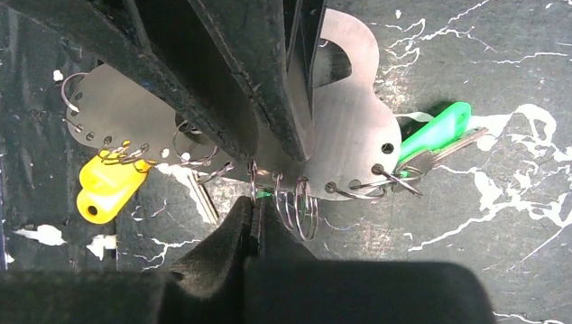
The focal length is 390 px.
Along the camera's viewing axis, the spot at <509, 273> is 198 mm out.
Measured from the camera, the closer of the spot at <100, 5> and the spot at <364, 174> is the spot at <100, 5>.
Seen from the camera, the spot at <43, 117> lies at a depth of 206 mm.
In this photo, of the spot at <119, 247> and the spot at <250, 217>, the one closer to the camera is the spot at <250, 217>.
The depth at the spot at <6, 213> is 219 mm.
Straight-line distance, the spot at <100, 5> to the spot at <119, 247>: 177 mm.
